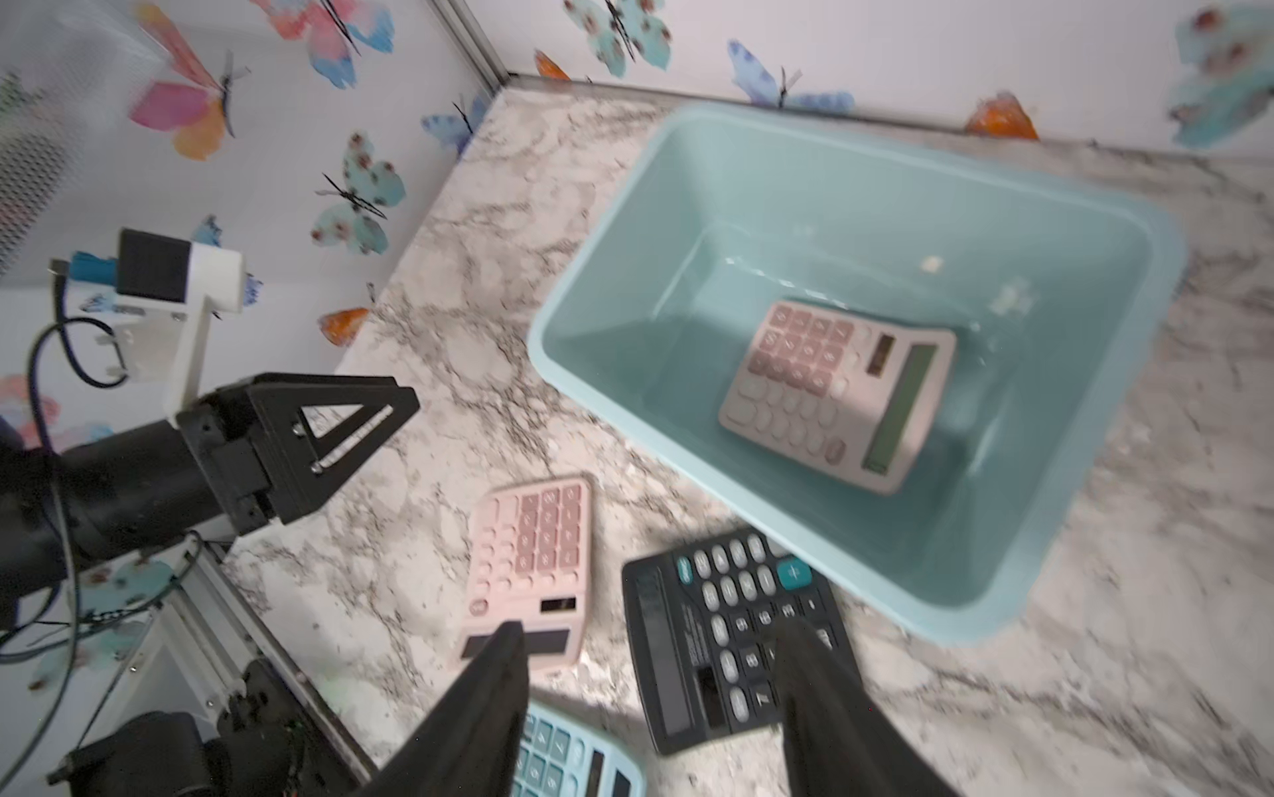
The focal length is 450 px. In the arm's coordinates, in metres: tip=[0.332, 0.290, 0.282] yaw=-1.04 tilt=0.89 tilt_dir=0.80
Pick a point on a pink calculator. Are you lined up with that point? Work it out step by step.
Pink calculator: at (838, 392)
Where the gripper would land if lowered vertically: (751, 609)
Gap right in the image ≈ 0.076 m
Gap up in the image ≈ 0.142 m
Image right, in the arm's axes = (cos(yaw), sin(yaw)) = (cos(-1.04), sin(-1.04)) = (0.506, -0.862)
Image up, in the arm's axes = (-sin(yaw), cos(yaw)) = (0.862, 0.506)
Move = gap right × image right + gap up × image up = 0.076 × (0.506, -0.862) + 0.142 × (0.862, 0.506) = (0.161, 0.006) m
New position = tip + move = (0.332, 0.290) + (0.161, 0.006) = (0.493, 0.296) m
Distance to move = √(0.161² + 0.006²) = 0.161 m
Lined up (within 0.02 m)? 0.161 ≥ 0.02, so no
